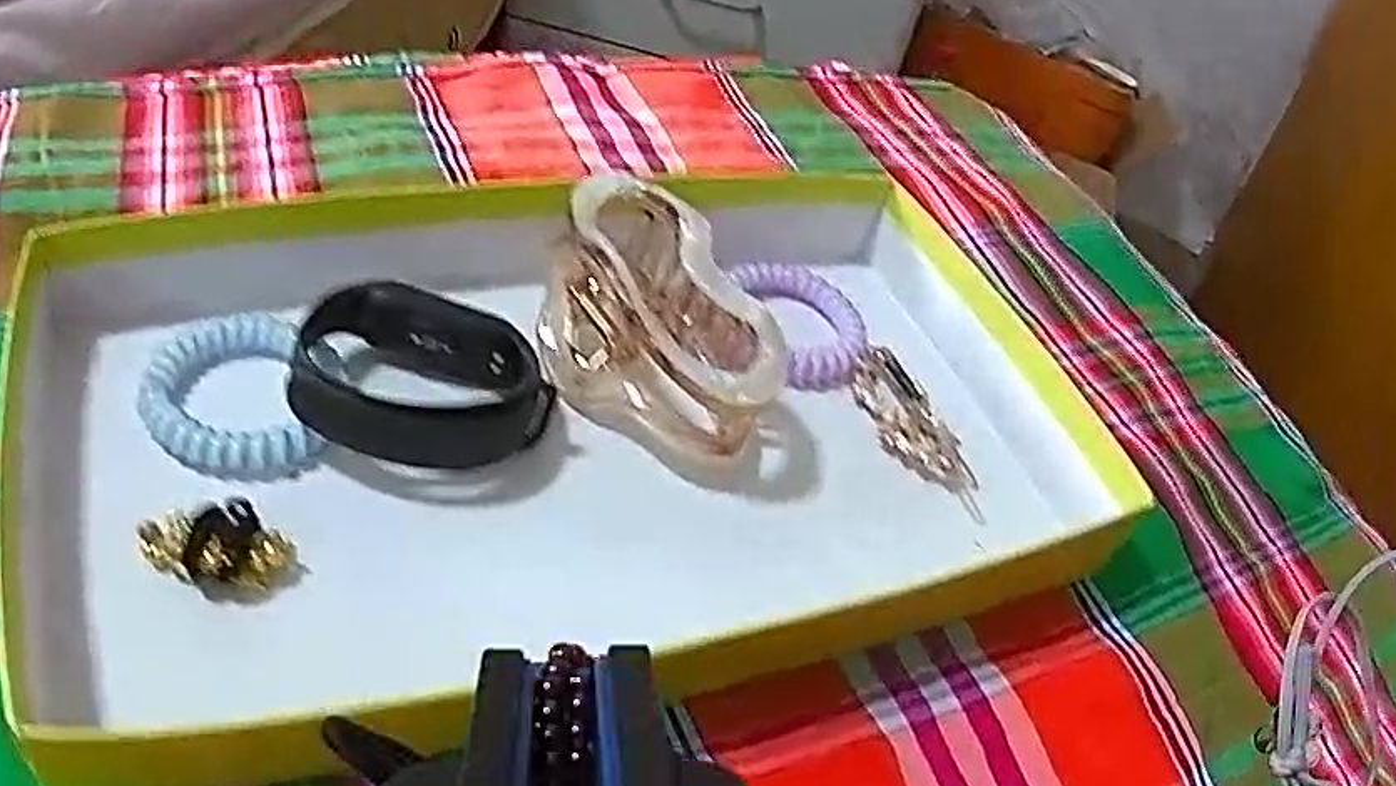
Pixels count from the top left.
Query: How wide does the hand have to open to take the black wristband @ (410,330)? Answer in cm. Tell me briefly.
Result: The breadth of the black wristband @ (410,330) is about 6.9 cm.
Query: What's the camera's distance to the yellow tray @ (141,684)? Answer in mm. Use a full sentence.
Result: Looking through the camera, the yellow tray @ (141,684) is about 200 mm away.
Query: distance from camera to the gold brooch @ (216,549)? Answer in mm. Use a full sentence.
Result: Along the camera's viewing axis, the gold brooch @ (216,549) is 213 mm out.
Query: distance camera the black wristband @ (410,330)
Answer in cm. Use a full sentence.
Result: Measured from the camera, the black wristband @ (410,330) is 27.0 cm away.
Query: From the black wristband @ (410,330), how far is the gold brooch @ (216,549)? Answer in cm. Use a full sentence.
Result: The actual distance between the black wristband @ (410,330) and the gold brooch @ (216,549) is close to 8.4 cm.
